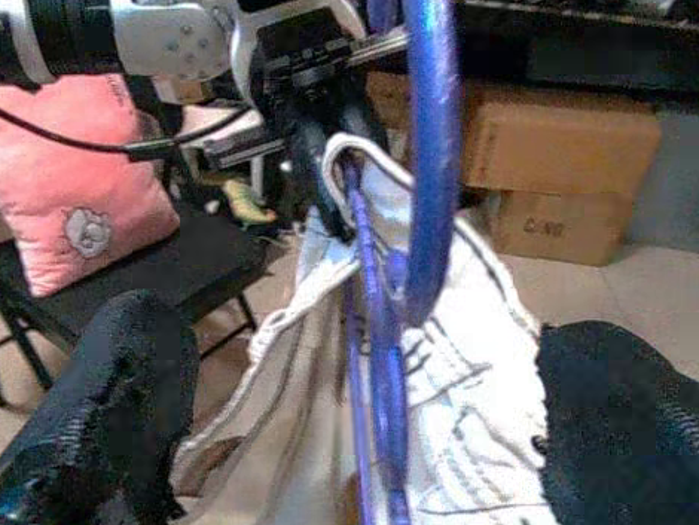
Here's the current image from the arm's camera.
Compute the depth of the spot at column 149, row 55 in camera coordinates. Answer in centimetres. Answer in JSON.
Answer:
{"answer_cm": 33.2}
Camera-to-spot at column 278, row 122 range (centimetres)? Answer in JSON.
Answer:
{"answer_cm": 27.8}
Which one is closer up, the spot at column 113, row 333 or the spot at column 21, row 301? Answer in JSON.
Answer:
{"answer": "spot at column 113, row 333"}
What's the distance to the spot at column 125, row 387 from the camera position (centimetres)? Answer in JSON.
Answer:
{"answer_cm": 6.9}
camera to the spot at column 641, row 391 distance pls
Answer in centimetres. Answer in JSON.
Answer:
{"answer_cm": 7.6}
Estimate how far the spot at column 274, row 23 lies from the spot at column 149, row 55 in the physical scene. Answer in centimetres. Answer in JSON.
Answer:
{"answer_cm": 10.5}
